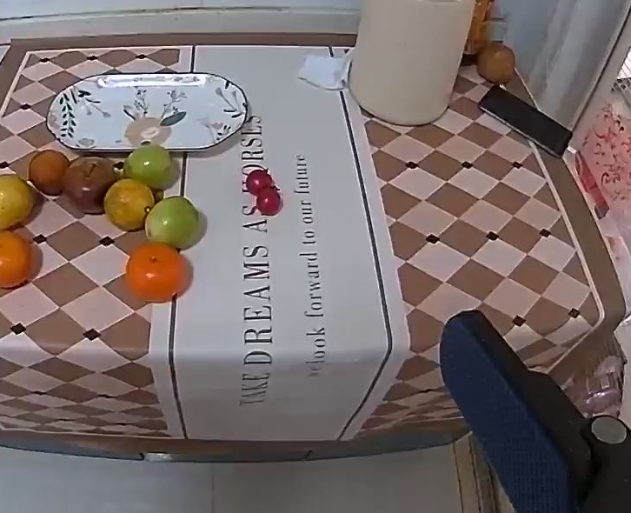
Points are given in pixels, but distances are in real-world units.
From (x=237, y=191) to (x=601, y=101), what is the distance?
64.6 centimetres

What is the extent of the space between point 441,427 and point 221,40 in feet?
2.35

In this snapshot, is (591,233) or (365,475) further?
(365,475)

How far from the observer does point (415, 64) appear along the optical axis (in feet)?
2.18

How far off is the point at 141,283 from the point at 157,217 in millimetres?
74

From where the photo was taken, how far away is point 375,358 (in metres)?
0.57

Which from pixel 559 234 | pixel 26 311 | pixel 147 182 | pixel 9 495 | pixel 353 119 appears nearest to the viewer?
pixel 26 311

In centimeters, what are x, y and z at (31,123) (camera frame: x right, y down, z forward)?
(-40.2, -18.2, 66.9)

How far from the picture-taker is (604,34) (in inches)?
28.72

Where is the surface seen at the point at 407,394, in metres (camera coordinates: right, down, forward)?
(0.119, 0.175, 0.658)

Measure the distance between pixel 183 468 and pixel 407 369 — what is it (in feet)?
2.57

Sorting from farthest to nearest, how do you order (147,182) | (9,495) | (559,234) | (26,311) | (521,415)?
(9,495) → (559,234) → (147,182) → (26,311) → (521,415)

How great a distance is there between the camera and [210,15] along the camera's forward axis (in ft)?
2.64

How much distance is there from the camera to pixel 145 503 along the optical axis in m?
1.10

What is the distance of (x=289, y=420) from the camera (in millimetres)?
687

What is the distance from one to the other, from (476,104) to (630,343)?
0.83 meters

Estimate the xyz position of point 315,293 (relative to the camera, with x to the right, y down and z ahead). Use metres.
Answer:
(0.000, 0.040, 0.583)

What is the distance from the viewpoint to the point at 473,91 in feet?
2.68

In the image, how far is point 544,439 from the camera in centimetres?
7.9

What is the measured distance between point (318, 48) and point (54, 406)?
0.68 m

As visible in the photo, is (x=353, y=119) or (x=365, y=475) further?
(x=365, y=475)

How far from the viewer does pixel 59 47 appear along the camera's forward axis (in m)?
0.77

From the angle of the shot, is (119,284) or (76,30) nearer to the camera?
(119,284)
